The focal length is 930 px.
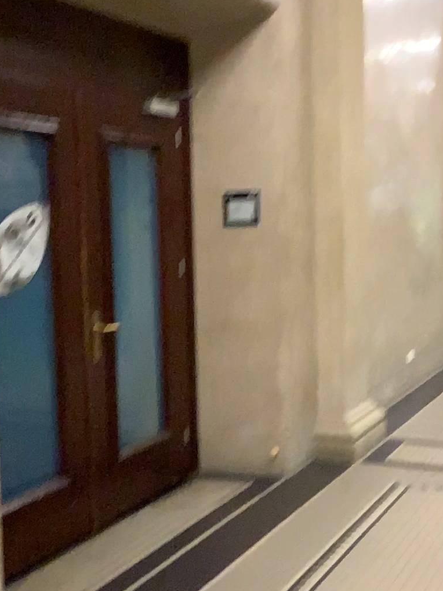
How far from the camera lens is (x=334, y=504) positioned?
4965mm

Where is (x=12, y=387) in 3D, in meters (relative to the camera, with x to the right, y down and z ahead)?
(-0.91, 0.40, 4.01)

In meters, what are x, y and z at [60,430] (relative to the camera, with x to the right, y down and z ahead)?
(-0.76, 0.64, 4.37)

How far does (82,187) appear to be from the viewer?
444 cm

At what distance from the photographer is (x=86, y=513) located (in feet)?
15.0

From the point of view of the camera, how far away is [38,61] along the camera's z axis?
417cm

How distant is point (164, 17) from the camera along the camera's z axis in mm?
4899

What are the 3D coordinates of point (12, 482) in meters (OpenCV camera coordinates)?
(-0.92, 0.82, 4.04)

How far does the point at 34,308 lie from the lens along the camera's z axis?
4144mm

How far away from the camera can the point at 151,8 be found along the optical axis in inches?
185

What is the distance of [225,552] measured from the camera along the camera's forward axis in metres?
4.29

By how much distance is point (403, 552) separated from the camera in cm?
426
